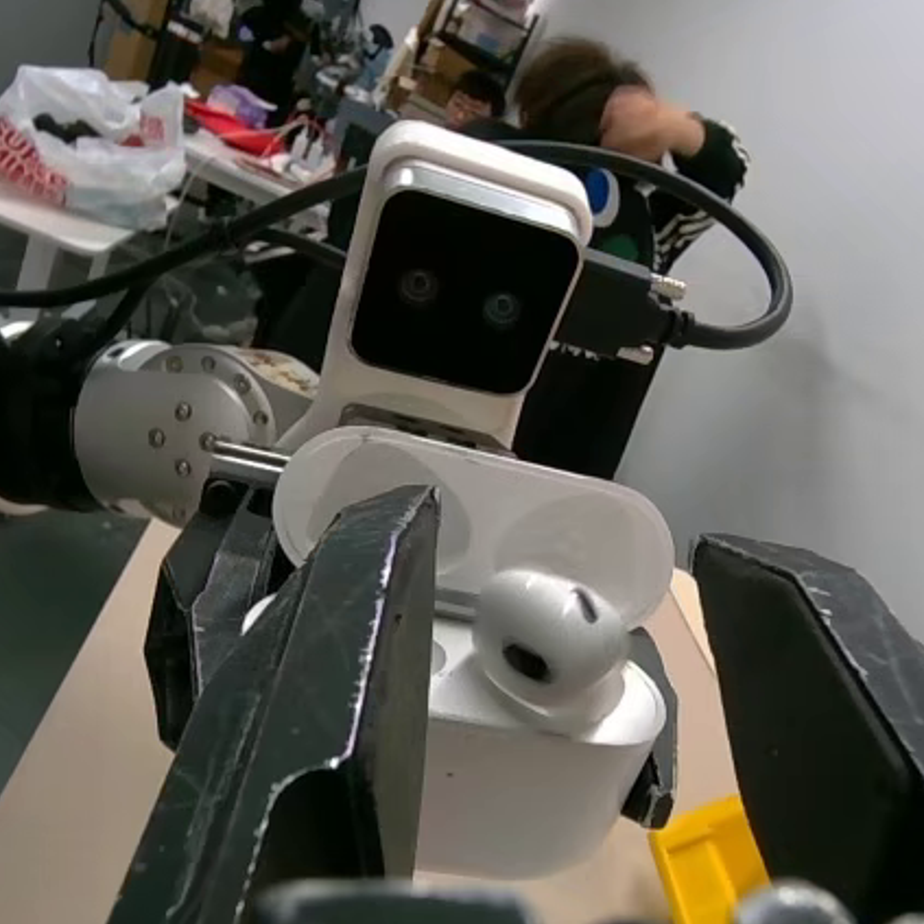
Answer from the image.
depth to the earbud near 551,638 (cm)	10.3
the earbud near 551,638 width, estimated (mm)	20
